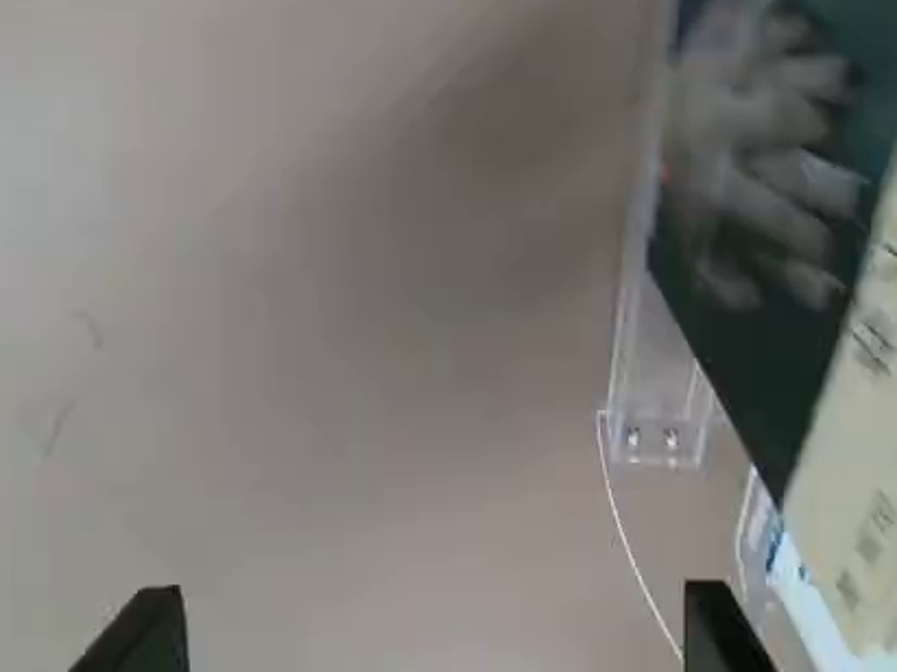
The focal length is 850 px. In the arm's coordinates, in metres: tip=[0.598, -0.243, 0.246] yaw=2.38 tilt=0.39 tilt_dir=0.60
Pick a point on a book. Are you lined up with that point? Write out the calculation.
Book: pixel (782, 158)
Going straight down, the gripper lands at: (517, 152)
Offset right in the image ≈ 0.084 m
Offset up in the image ≈ 0.038 m
Image right, in the arm's axes = (cos(yaw), sin(yaw)) = (cos(2.38), sin(2.38)) = (-0.724, 0.690)
Image up, in the arm's axes = (-sin(yaw), cos(yaw)) = (-0.690, -0.724)
Move = offset right × image right + offset up × image up = 0.084 × (-0.724, 0.690) + 0.038 × (-0.690, -0.724) = (-0.087, 0.030) m
Goal = tip + move = (0.598, -0.243) + (-0.087, 0.030) = (0.511, -0.213) m
Distance to move = √((-0.087)² + 0.030²) = 0.092 m
Lined up (within 0.02 m)? 0.092 ≥ 0.02, so no
